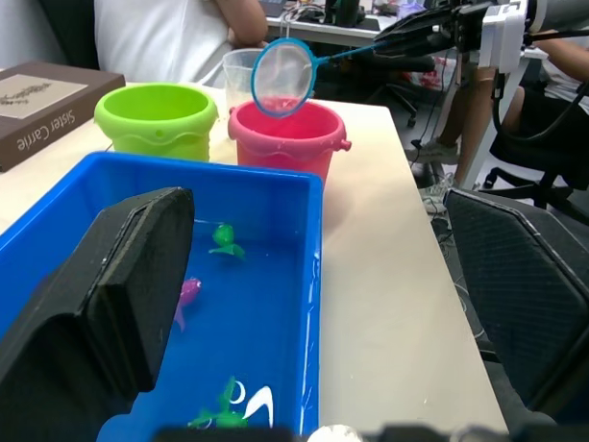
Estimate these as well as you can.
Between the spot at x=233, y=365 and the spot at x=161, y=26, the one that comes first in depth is the spot at x=233, y=365.
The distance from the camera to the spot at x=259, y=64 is thirty-four centimetres.
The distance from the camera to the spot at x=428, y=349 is twenty-seven centimetres.
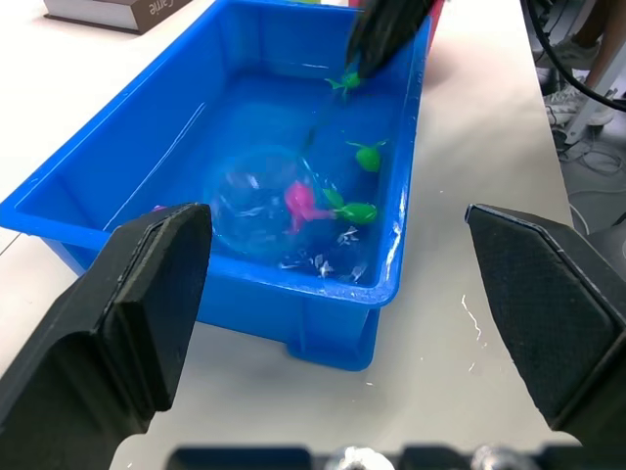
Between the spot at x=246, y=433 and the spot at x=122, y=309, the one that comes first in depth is the spot at x=122, y=309.
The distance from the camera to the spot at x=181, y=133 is twenty-nine centimetres.
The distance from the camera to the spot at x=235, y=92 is thirty-five centimetres.
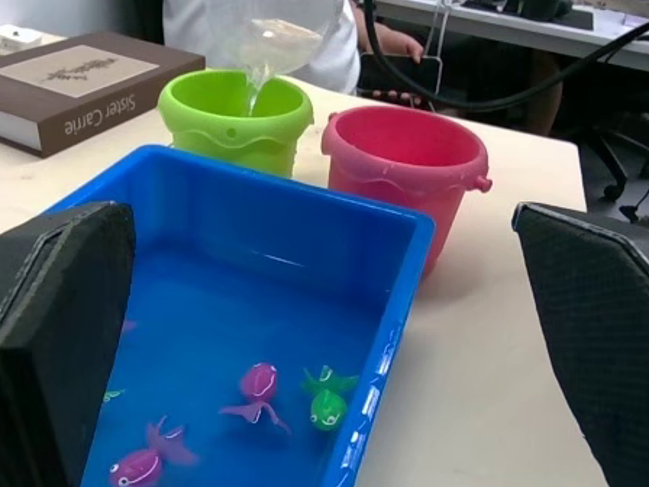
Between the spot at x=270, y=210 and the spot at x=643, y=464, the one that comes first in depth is the spot at x=643, y=464.
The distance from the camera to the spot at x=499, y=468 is twenty-seven centimetres.
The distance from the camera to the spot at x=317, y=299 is thirty-five centimetres.
